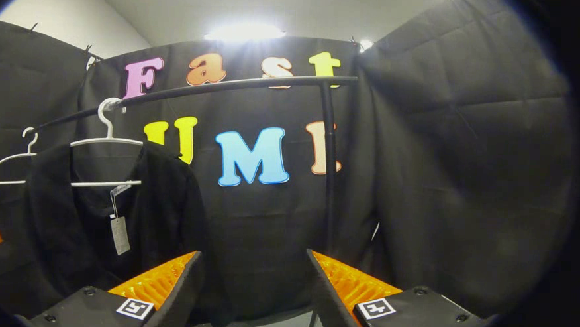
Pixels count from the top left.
**Give the depth of point x=87, y=229 relative to the camera. In centimeters, please. No need to be exact. Leave out the unit.**
26

**Give the depth of point x=102, y=251 relative to the camera. In centimeters, please. No need to be exact. Leave out the unit.**
28

**Give the depth of point x=273, y=129 relative to the camera. In centimeters, please. No need to be exact. Leave out the unit.**
102

